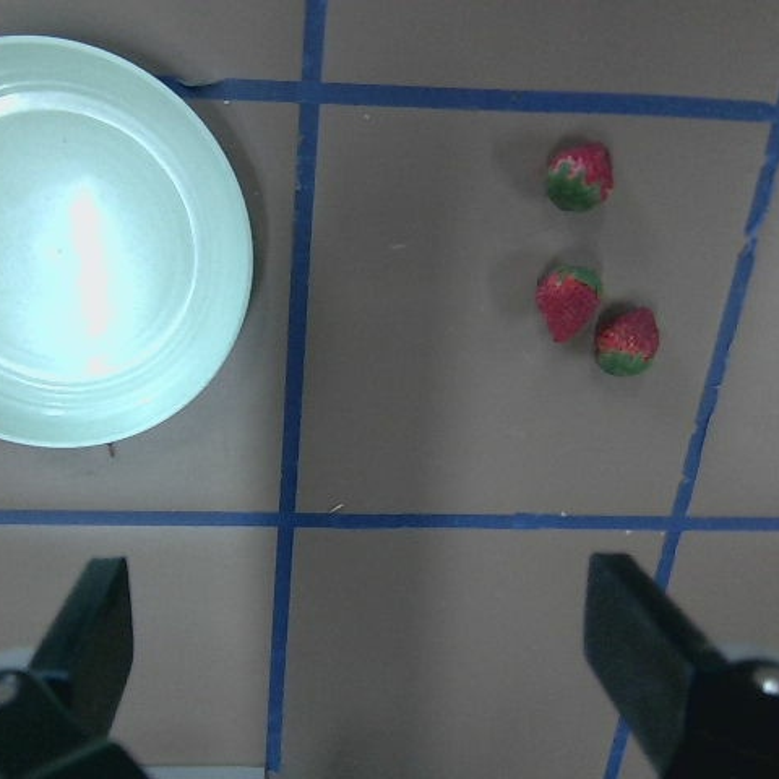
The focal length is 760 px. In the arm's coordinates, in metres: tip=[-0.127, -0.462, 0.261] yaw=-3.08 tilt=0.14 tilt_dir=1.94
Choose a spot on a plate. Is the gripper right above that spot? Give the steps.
Plate: at (46, 242)
Going straight down, the gripper lands at: (312, 297)
Gap right in the image ≈ -0.133 m
Gap up in the image ≈ 0.033 m
Image right, in the arm's axes = (cos(yaw), sin(yaw)) = (cos(-3.08), sin(-3.08)) = (-0.998, -0.062)
Image up, in the arm's axes = (-sin(yaw), cos(yaw)) = (0.062, -0.998)
Move = gap right × image right + gap up × image up = -0.133 × (-0.998, -0.062) + 0.033 × (0.062, -0.998) = (0.135, -0.025) m
Goal = tip + move = (-0.127, -0.462) + (0.135, -0.025) = (0.008, -0.487) m
Length of the move = √(0.135² + (-0.025)²) = 0.137 m
Lined up (within 0.02 m)? 0.137 ≥ 0.02, so no
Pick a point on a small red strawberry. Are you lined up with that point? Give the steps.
Small red strawberry: at (568, 292)
Going straight down, the gripper lands at: (312, 297)
Gap right in the image ≈ 0.128 m
Gap up in the image ≈ 0.003 m
Image right, in the arm's axes = (cos(yaw), sin(yaw)) = (cos(-3.08), sin(-3.08)) = (-0.998, -0.062)
Image up, in the arm's axes = (-sin(yaw), cos(yaw)) = (0.062, -0.998)
Move = gap right × image right + gap up × image up = 0.128 × (-0.998, -0.062) + 0.003 × (0.062, -0.998) = (-0.128, -0.011) m
Goal = tip + move = (-0.127, -0.462) + (-0.128, -0.011) = (-0.255, -0.473) m
Length of the move = √((-0.128)² + (-0.011)²) = 0.128 m
Lined up (within 0.02 m)? 0.128 ≥ 0.02, so no
